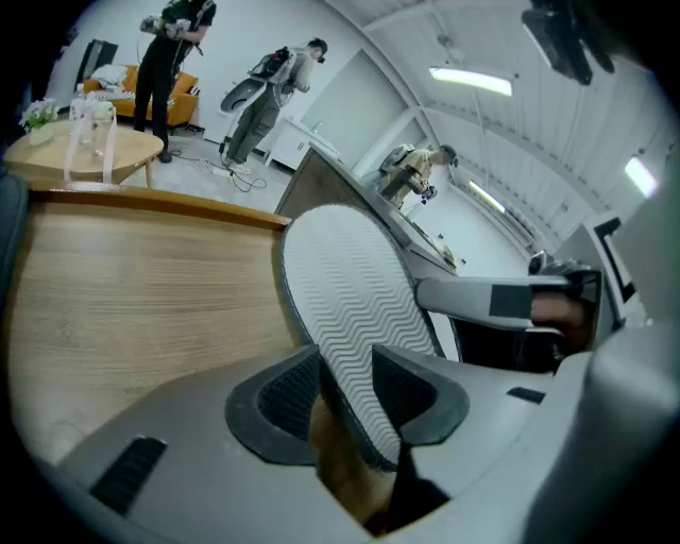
> How far do you reckon the spot at pixel (466,210) is from the pale-soled slipper at pixel (346,287)? I need it in cm. Format: JSON
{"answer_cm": 537.0}
> How far do you reckon the spot at pixel (268,160) is from the spot at pixel (243,137)? I need it in cm. Format: JSON
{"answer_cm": 79.5}
> How far do you reckon the spot at pixel (265,250) is from the spot at pixel (221,363)? I need it in cm. Format: JSON
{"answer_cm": 10.3}
> How far do you reckon the spot at pixel (204,216) is from the spot at pixel (217,145)? I need it in cm. Format: JSON
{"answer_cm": 270.4}
> How far away from the viewer does the pale-soled slipper at pixel (346,287) sit? I need it in cm. Format: JSON
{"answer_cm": 13.1}
